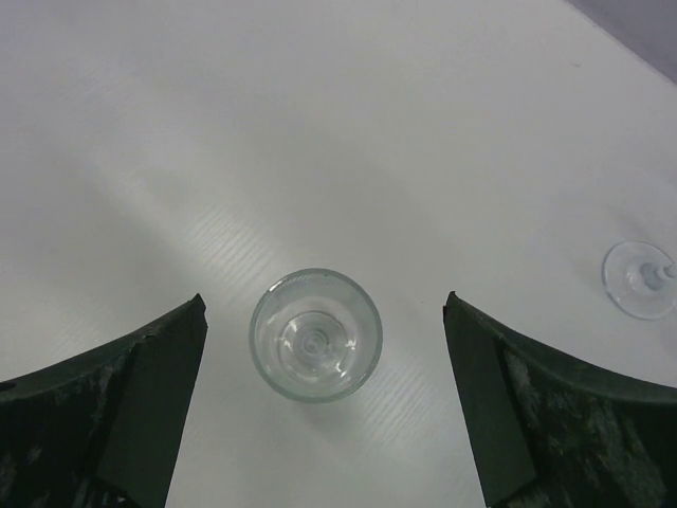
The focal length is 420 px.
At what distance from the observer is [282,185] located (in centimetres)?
35.1

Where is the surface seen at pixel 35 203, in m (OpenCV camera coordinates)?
(-0.245, -0.042, 0.329)

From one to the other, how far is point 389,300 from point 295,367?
0.090m

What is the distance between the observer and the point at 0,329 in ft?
0.989

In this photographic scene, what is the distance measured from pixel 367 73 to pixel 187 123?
170 millimetres

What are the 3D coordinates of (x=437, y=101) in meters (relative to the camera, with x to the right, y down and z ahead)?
(0.090, -0.145, 0.387)

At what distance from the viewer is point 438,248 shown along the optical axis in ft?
1.139

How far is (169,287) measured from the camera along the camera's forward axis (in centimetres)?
32.0

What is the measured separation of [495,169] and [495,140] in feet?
0.100

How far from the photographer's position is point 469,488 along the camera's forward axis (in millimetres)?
299

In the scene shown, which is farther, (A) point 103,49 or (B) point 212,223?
(A) point 103,49

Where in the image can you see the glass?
(314, 334)

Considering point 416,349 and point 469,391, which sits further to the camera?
point 416,349

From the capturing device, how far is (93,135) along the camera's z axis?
348 mm

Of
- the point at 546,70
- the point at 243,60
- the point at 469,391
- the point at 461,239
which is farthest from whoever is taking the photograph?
the point at 546,70

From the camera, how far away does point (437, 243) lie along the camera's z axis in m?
0.348

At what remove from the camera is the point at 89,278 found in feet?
1.038

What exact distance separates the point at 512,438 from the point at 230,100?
35.8cm
